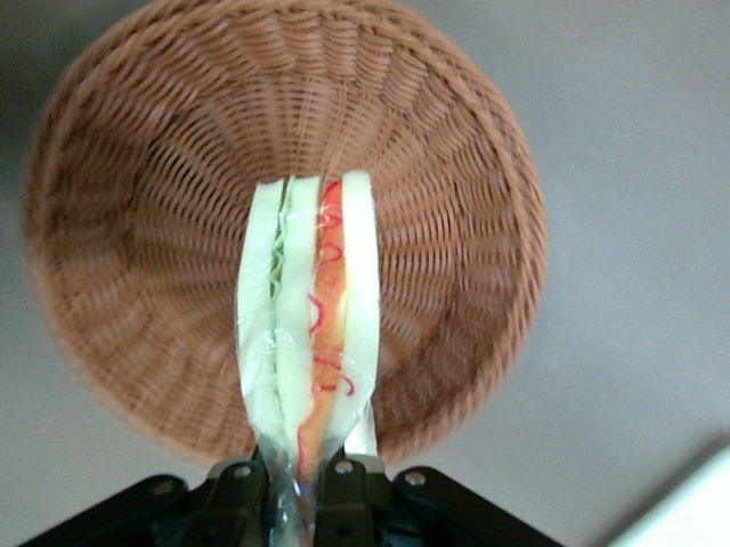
Locate the basket and estimate the distance from the camera (inches). (479,206), 10.6 inches
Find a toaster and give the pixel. This photo doesn't show any toaster.
Where in the image can you see the sandwich? (309,331)
